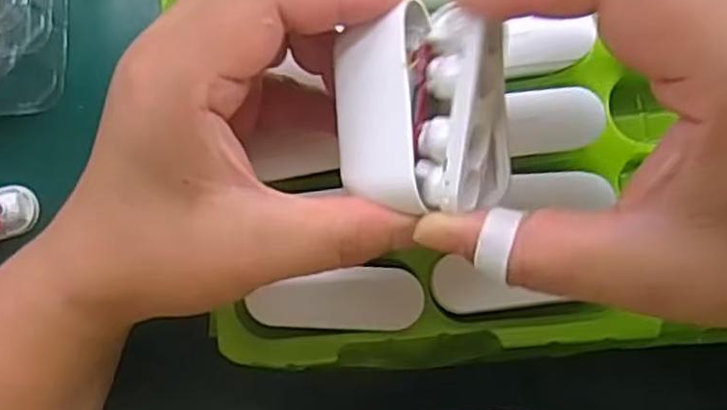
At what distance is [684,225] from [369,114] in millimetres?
89

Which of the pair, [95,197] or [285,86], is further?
[285,86]

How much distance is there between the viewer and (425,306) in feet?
0.955

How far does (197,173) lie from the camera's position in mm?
212

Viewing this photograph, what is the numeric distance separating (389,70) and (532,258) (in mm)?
68

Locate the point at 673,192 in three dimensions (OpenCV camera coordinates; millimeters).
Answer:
(74, -3, 195)

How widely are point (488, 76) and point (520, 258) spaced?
0.054 m

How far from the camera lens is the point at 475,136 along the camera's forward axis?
0.224 metres

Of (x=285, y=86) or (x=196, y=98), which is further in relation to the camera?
(x=285, y=86)

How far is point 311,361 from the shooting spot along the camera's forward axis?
288 millimetres

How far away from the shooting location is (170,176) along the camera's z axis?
0.690 ft

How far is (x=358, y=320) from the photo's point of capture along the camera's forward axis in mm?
281

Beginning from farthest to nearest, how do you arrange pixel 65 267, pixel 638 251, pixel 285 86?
pixel 285 86
pixel 65 267
pixel 638 251

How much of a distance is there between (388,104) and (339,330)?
9.9cm

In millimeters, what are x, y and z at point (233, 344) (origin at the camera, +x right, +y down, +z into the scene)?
(-51, 54, 284)

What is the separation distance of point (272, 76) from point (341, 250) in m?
0.073

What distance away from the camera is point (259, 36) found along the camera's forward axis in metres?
0.209

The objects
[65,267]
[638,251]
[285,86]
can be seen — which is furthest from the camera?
[285,86]

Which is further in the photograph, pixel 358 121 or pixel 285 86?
pixel 285 86

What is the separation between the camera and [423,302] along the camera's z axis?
28.5cm

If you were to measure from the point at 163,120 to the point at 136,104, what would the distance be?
1.0 cm

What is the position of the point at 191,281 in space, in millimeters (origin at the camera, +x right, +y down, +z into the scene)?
(-52, 23, 219)

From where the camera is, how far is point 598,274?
20.7cm
